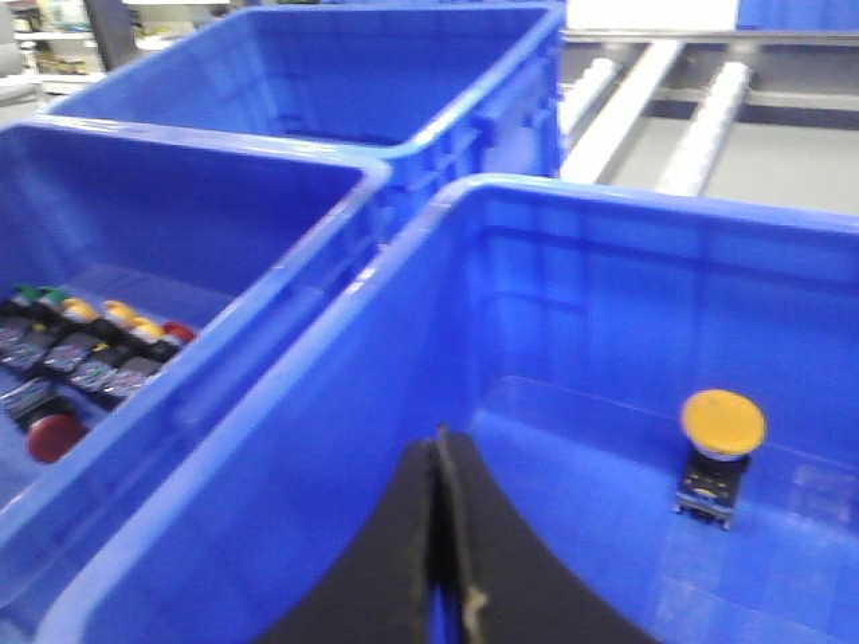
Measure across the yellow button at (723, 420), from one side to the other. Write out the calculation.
True span ≈ 3.5 cm
Opposite edges: (723, 389), (723, 454)
Apparent span = 454 - 389 = 65 px
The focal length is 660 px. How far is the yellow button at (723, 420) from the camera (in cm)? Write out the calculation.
Depth = focal length × true span / apparent span = 660 × 3.5 / 65 = 35.5 cm
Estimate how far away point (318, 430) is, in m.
0.31
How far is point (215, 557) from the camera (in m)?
0.26
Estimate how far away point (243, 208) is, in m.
0.52
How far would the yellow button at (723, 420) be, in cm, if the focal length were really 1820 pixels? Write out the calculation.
Depth = focal length × true span / apparent span = 1820 × 3.5 / 65 = 98.0 cm
